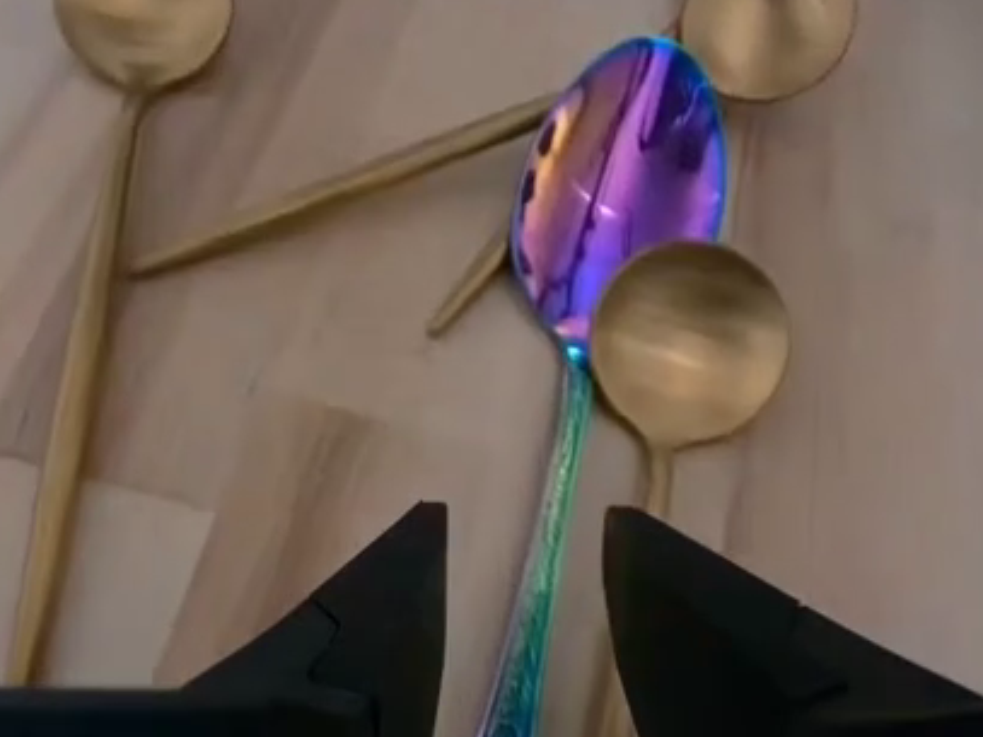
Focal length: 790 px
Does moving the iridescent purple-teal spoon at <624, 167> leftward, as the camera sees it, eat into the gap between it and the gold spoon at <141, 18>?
yes
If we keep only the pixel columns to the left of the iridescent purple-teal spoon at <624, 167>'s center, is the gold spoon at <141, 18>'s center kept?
yes
